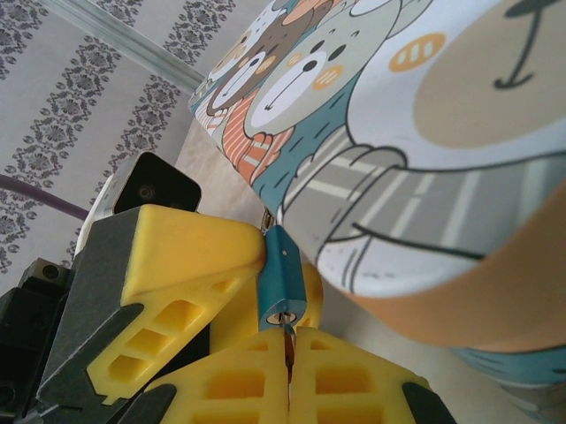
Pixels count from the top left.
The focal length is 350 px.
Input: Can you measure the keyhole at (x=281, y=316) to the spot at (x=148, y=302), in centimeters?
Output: 3.6 centimetres.
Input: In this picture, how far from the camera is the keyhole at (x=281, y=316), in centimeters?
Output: 9.9 centimetres.
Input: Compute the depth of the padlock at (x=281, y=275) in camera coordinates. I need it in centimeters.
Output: 9.7 centimetres.
